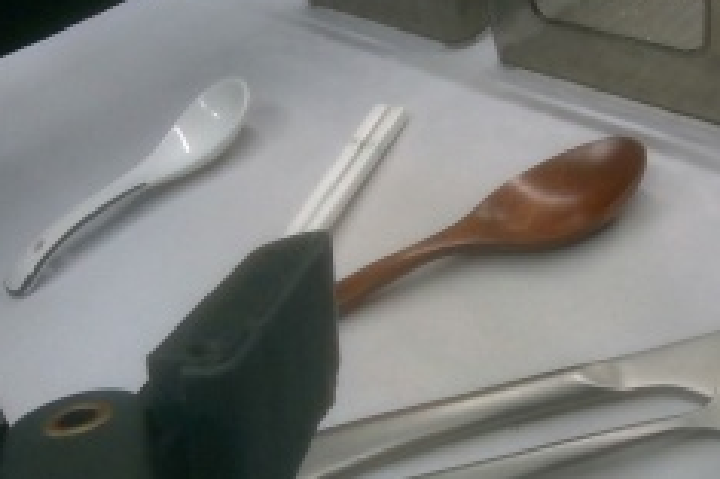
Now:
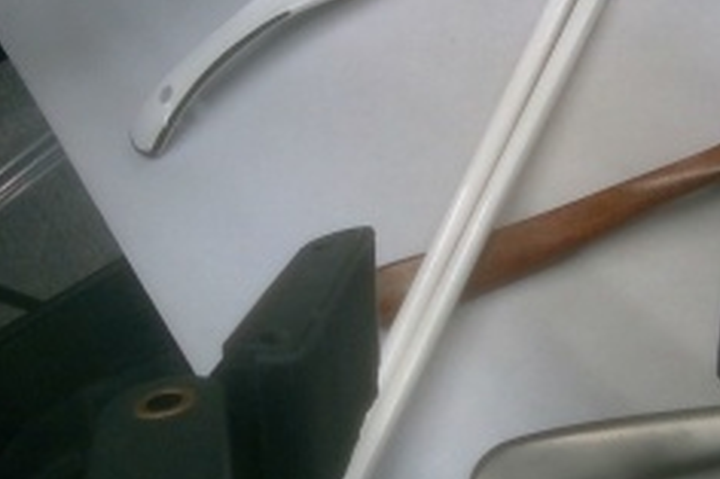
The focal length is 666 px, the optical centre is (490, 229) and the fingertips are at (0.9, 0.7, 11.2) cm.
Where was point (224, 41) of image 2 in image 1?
[92, 205]
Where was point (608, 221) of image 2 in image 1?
[361, 293]
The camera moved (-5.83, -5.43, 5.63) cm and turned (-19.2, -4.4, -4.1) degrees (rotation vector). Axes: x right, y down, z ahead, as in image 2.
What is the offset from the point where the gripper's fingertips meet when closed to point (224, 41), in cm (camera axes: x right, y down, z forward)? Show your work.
Same point in image 1: (92, 205)
Lens distortion: small
Without the rotation = (92, 205) rotated by (19.2, 4.4, 4.1) degrees = (142, -53)
Parallax in y = -53 - 41 = -94 px
Pixels from centre = -53 - 229 = -282 px
Depth = (focal length * move down - pixels from centre * move ahead) / parallax = (666 * (-5.43) - (-282) * 5.63) / (-94) = (-3616.38 - (-1587.66)) / (-94) = -2028.72 / (-94) = 21.6 cm
Right of the camera = (x - centre x) * depth / focal length = (224 - 490) * 21.6 / 666 = -8.6 cm
Down from the camera = (y - centre y) * depth / focal length = (41 - 229) * 21.6 / 666 = -6.1 cm
Offset = (right, down, depth) - fingertips = (-8.6, -6.1, 21.6) - (0.9, 0.7, 11.2) = (-9.5, -6.8, 10.4) cm
Would closing now pinch that exact spot? no
